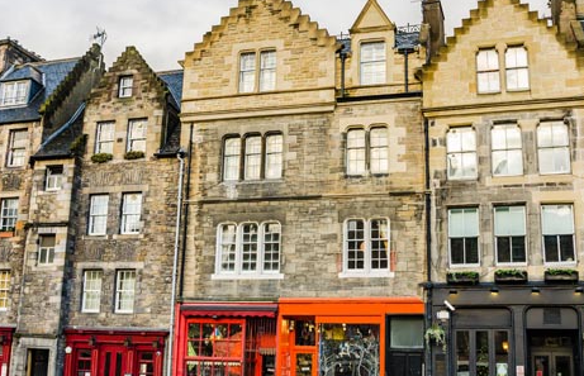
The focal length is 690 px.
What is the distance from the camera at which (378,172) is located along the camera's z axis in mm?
24542

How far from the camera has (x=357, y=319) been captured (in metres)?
23.2

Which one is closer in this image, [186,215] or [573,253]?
[573,253]

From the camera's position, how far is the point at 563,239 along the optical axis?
22197 millimetres

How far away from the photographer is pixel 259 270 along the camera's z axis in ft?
81.6

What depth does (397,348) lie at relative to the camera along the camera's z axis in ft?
75.5

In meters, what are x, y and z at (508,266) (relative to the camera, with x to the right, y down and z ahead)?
(7.04, 2.56, 22.41)

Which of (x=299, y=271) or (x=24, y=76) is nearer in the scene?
(x=299, y=271)

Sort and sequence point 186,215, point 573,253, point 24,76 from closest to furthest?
point 573,253, point 186,215, point 24,76

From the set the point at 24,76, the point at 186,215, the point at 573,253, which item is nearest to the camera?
the point at 573,253

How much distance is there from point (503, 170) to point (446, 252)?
3.40m

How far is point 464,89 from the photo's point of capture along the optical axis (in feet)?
79.5

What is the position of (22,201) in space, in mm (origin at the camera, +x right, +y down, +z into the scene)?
(-11373, 589, 28948)

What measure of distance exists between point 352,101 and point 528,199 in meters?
7.10

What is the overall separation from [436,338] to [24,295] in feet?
52.6

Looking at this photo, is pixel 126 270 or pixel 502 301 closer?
pixel 502 301

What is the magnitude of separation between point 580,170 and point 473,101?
4.22 metres

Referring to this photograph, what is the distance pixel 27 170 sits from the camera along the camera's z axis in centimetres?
2927

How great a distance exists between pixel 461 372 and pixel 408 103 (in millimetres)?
9492

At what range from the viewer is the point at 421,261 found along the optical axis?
2318cm

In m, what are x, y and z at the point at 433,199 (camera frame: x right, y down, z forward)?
(4.83, 0.39, 23.55)

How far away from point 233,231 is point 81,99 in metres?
11.9

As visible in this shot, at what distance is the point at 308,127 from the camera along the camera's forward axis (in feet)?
84.2
